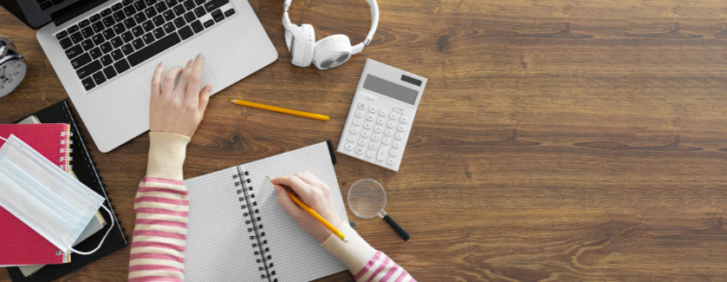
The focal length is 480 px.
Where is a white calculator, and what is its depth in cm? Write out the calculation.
Location: (381, 114)
Edge pixels: (366, 160), (396, 68)
Size in pixels = sqrt((396 - 366)**2 + (160 - 68)**2) = 97 px
True size ~ 16.7 cm
Depth = focal length * true size / size in pixels = 480 * 16.7 / 97 = 82.6 cm
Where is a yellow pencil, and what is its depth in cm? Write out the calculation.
Location: (280, 109)
Edge pixels: (228, 100), (327, 119)
Size in pixels = sqrt((327 - 228)**2 + (119 - 100)**2) = 101 px
True size ~ 17.4 cm
Depth = focal length * true size / size in pixels = 480 * 17.4 / 101 = 82.7 cm
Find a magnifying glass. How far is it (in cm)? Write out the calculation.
Location: (372, 203)
Edge pixels: (353, 183), (407, 239)
Size in pixels = sqrt((407 - 353)**2 + (239 - 183)**2) = 78 px
True size ~ 13.3 cm
Depth = focal length * true size / size in pixels = 480 * 13.3 / 78 = 81.8 cm
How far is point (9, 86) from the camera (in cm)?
79.0
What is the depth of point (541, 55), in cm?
88.6
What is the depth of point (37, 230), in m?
0.744
